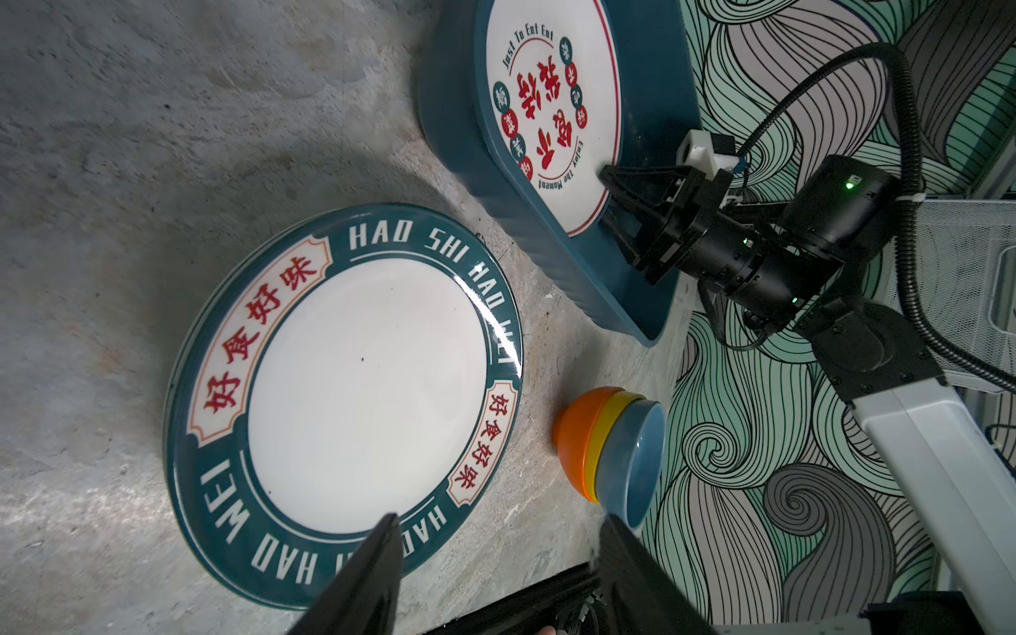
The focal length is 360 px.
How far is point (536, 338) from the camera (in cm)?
34.5
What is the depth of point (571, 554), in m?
0.480
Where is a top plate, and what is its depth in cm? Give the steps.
Position in the image: (347, 384)
Endpoints: (165, 464), (520, 339)
Apparent span = √((520 − 165)² + (464 − 339)²) = 376 px
Physical span ≈ 19.7 cm
Depth = focal length × physical span ÷ apparent span = 360 × 19.7 ÷ 376 = 18.9 cm
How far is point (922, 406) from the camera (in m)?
0.244
